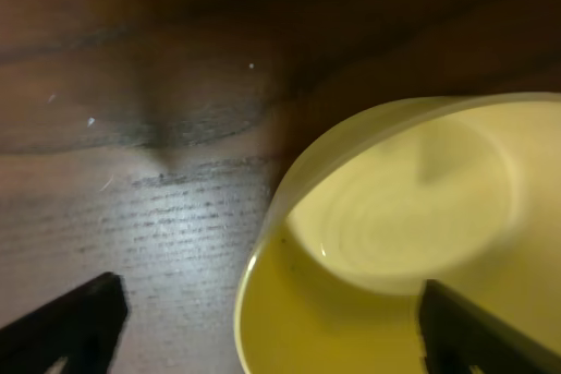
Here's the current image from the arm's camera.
How far must I translate sideways so my jaws align with the yellow bowl at (325, 323)?
Right by 2.2 centimeters
What's the distance to the yellow bowl at (325, 323) from the camera position?
13.5 centimeters
Which way, up or down in its own camera frame, should the end effector shift to point directly at the yellow bowl at (325, 323)?
Down
